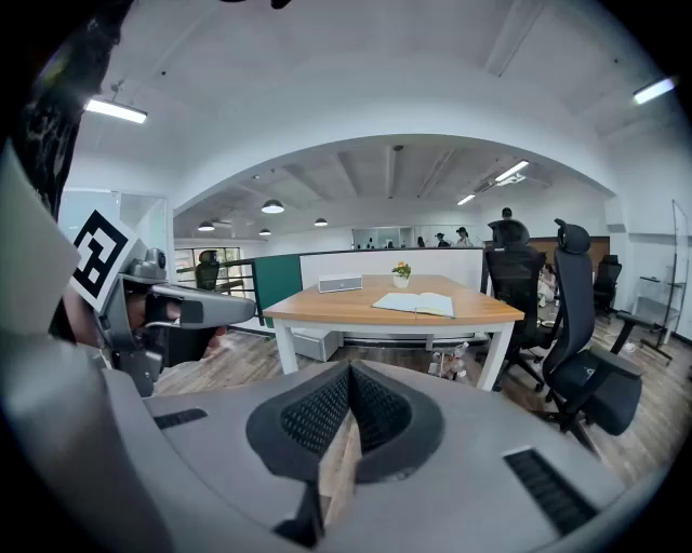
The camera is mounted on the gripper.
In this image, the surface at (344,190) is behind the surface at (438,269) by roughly 4.0 m.
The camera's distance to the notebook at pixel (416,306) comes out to 0.6 m.
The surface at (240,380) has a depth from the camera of 1.2 m.
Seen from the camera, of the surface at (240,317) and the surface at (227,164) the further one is the surface at (227,164).
